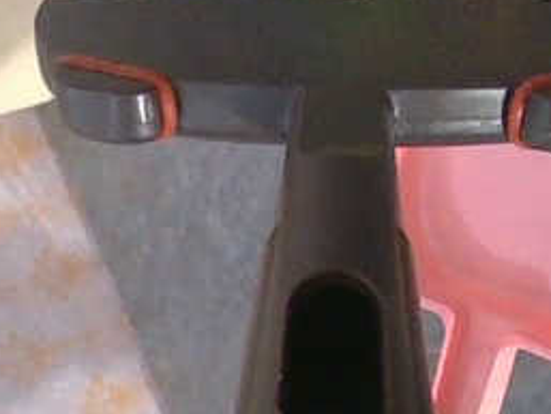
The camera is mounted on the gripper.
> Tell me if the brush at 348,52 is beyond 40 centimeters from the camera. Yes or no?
No.
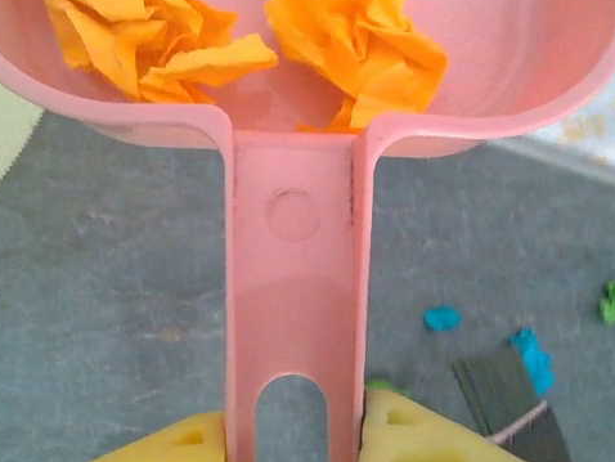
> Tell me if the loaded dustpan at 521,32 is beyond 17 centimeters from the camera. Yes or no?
No.
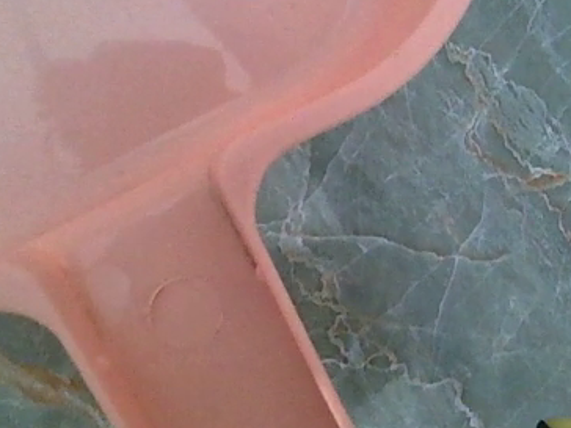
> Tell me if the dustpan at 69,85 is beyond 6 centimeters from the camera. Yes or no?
Yes.
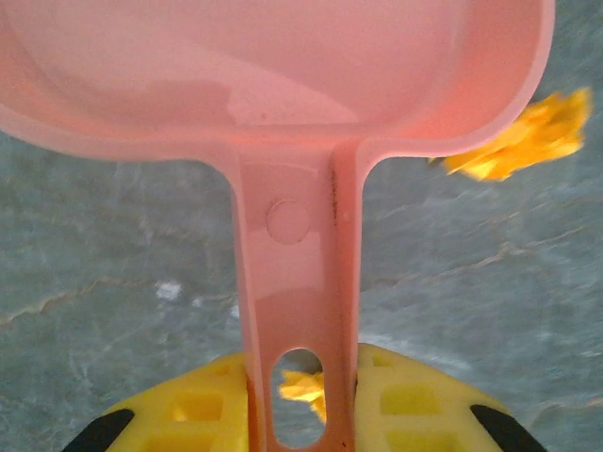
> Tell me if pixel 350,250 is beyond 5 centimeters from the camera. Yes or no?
Yes.
